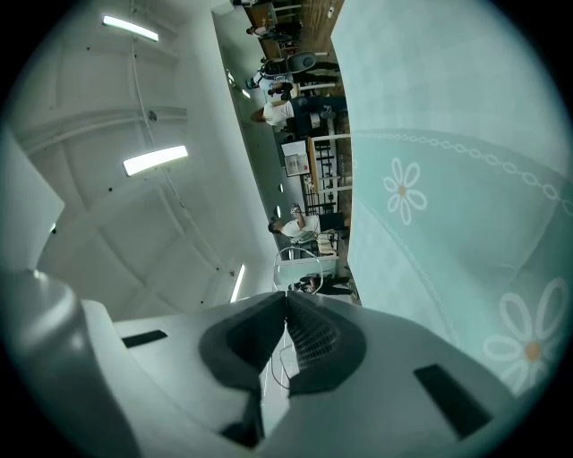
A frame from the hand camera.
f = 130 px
Looking at this photo, what's the depth of the spot at (x=227, y=106)?
=> roughly 7.4 feet
How much is the distance from the spot at (x=181, y=141) to the spot at (x=176, y=173)?
=> roughly 2.6 feet
If I'm looking through this camera, how far away is the spot at (x=390, y=216)?
=> roughly 1.0 feet
how far away is the spot at (x=209, y=143) from the camera in this shot
=> roughly 9.0 feet
What's the z-distance of the spot at (x=176, y=173) from the camera?
=> roughly 8.0 feet
